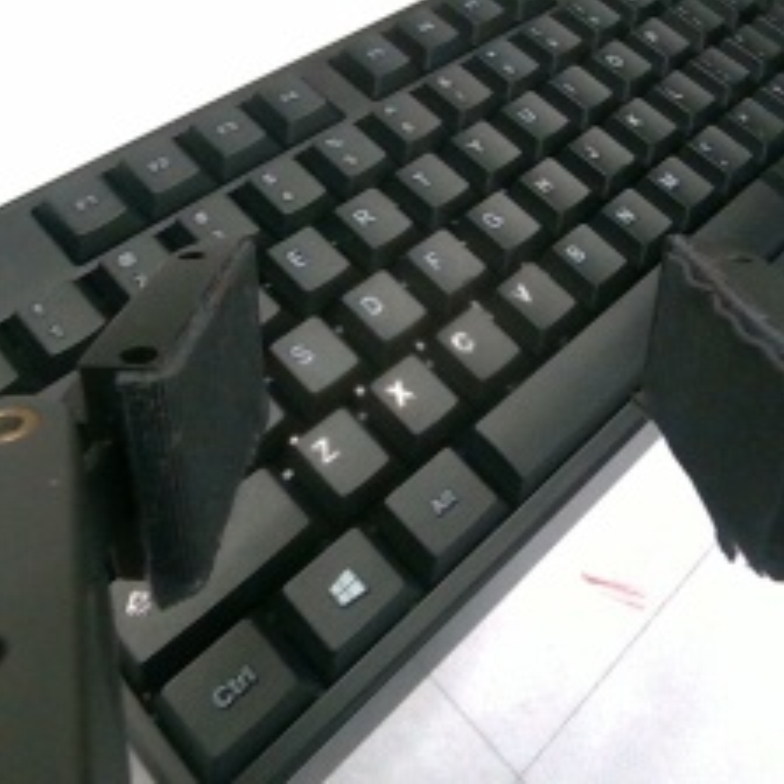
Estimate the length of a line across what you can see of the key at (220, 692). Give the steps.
True size ≈ 1.7 cm
Edges: (193, 661), (265, 742)
Size in pixels = √((265 − 193)² + (742 − 661)²) = 108 px
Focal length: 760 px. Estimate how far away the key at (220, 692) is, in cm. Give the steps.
Depth = focal length × true size / size in pixels = 760 × 1.7 / 108 = 12.0 cm
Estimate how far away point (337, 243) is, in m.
0.171
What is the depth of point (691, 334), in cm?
10.2
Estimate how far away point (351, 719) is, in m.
0.136
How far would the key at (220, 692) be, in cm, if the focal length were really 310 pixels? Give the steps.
Depth = focal length × true size / size in pixels = 310 × 1.7 / 108 = 4.9 cm
